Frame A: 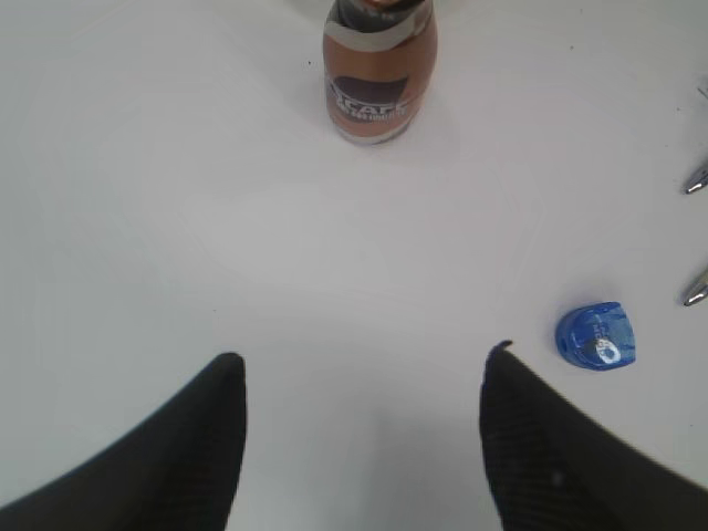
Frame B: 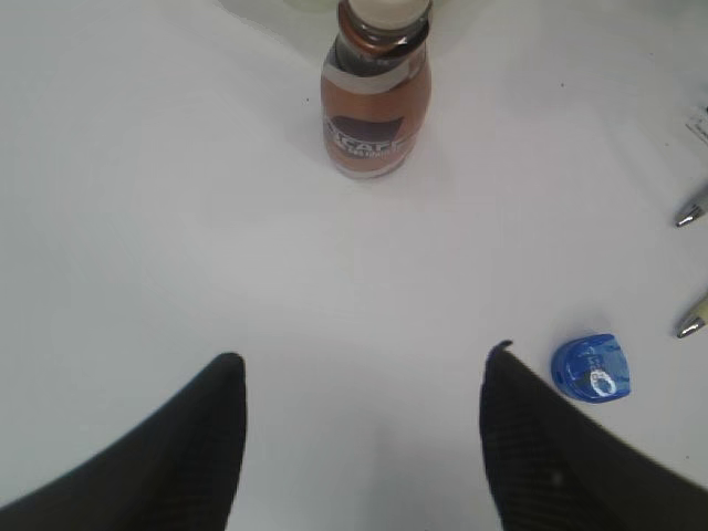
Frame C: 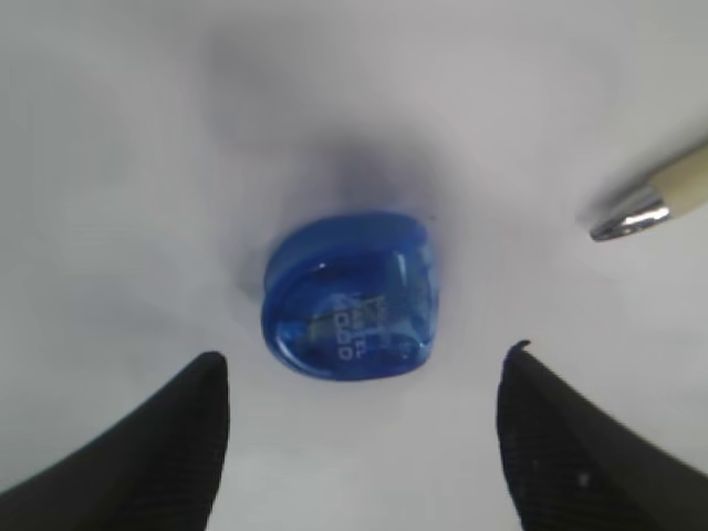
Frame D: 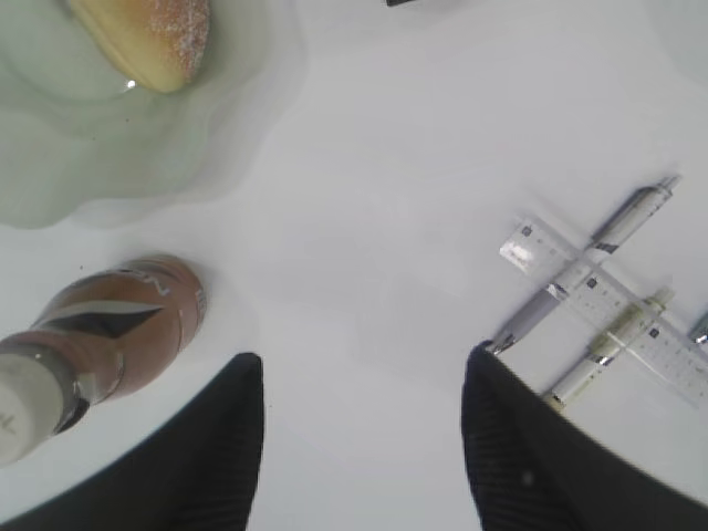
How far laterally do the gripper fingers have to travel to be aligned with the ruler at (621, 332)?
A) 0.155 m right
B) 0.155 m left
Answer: A
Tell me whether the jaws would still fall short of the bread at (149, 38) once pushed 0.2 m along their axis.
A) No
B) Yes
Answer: A
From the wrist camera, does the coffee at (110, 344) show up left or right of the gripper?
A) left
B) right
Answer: A
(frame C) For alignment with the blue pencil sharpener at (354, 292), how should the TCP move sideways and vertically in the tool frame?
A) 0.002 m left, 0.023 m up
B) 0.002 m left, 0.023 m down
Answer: A
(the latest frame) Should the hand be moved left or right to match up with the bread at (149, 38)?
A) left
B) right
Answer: A
